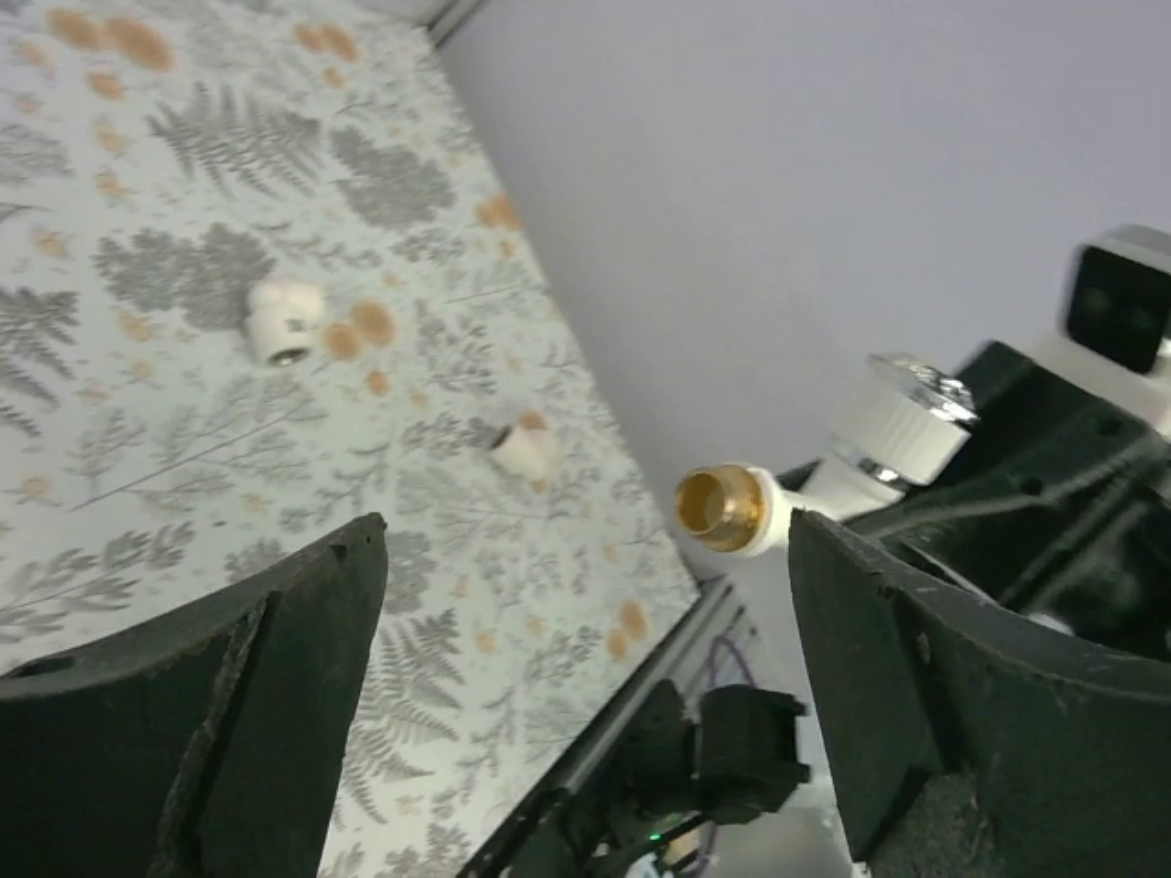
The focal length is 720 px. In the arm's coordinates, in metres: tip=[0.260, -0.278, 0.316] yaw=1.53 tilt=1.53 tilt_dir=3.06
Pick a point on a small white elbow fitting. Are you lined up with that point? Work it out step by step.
Small white elbow fitting: at (286, 310)
Spot straight below the gripper: (61, 769)
Gap right in the image: about 0.006 m
Gap up in the image: about 0.268 m
Image right, in the arm's axes = (cos(yaw), sin(yaw)) = (cos(1.53), sin(1.53)) = (0.041, 0.999)
Image up, in the arm's axes = (-sin(yaw), cos(yaw)) = (-0.999, 0.041)
Move = gap right * image right + gap up * image up = 0.006 * (0.041, 0.999) + 0.268 * (-0.999, 0.041) = (-0.267, 0.017) m
Target = tip + move = (0.260, -0.278) + (-0.267, 0.017) = (-0.007, -0.261) m
Length of the move = sqrt((-0.267)^2 + 0.017^2) = 0.268 m
Lined up (within 0.02 m)? 0.268 >= 0.02, so no
